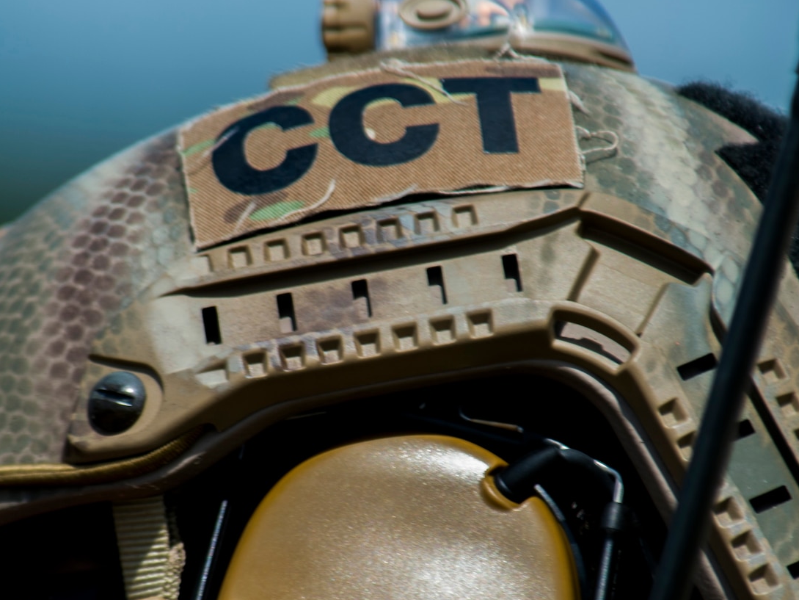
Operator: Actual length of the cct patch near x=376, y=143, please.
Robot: Roughly 3.6 inches
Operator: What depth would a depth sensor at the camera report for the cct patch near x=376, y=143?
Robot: Roughly 20.1 inches
